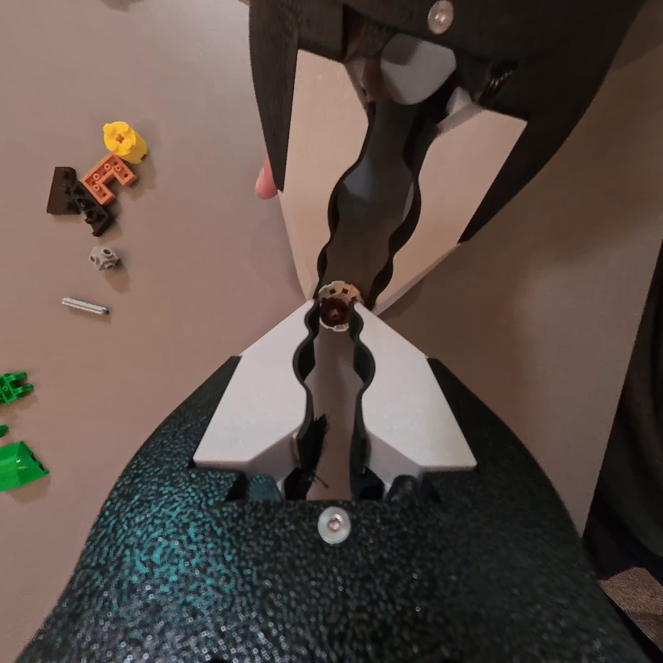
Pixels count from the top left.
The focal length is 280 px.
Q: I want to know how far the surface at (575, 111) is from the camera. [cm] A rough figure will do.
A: 8 cm
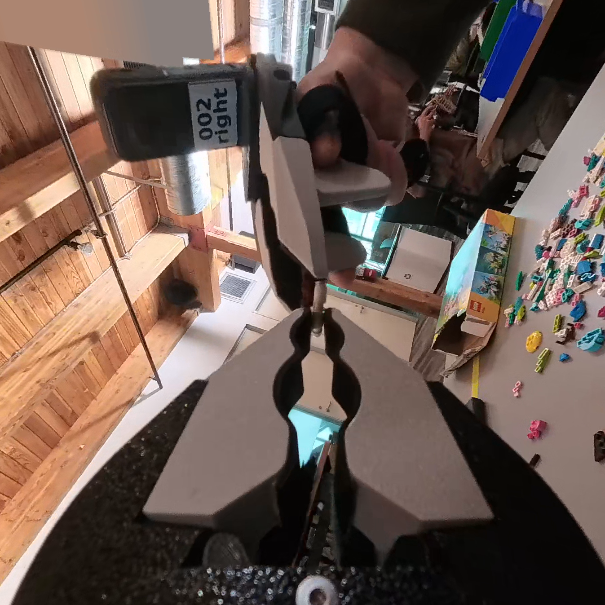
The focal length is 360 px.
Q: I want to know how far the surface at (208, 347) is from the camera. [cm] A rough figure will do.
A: 485 cm
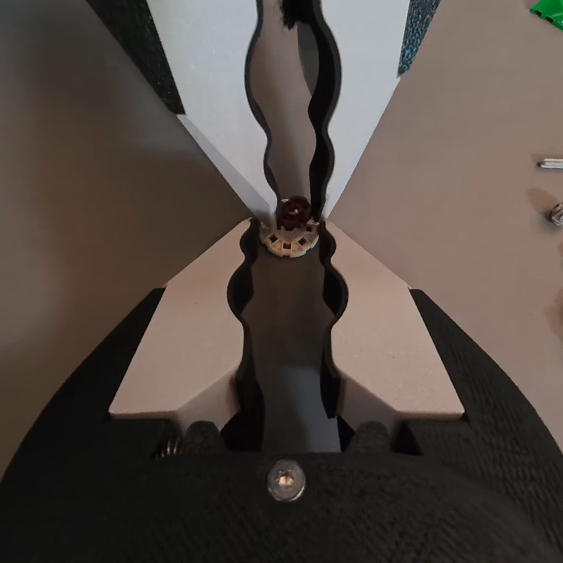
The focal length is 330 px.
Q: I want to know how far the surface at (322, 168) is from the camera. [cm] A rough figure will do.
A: 12 cm
